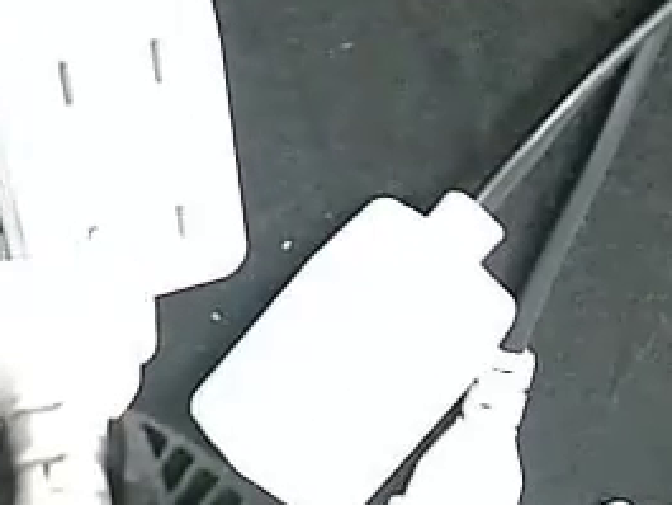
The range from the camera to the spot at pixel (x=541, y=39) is 8 inches.
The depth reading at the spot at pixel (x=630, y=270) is 9 inches.
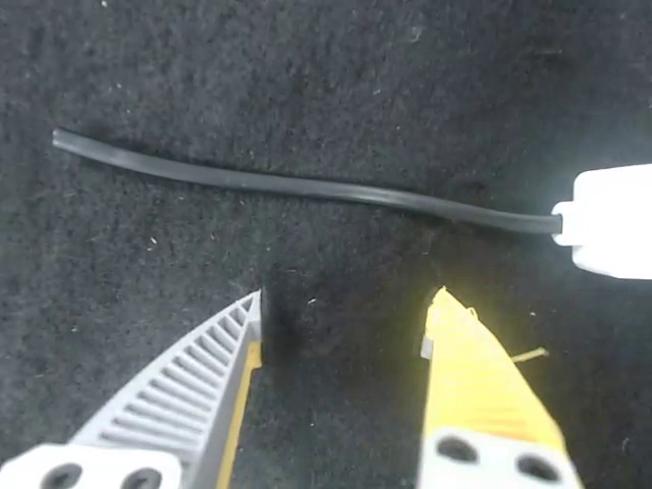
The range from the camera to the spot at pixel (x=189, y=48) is 5 inches.
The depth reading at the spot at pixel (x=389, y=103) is 5 inches.
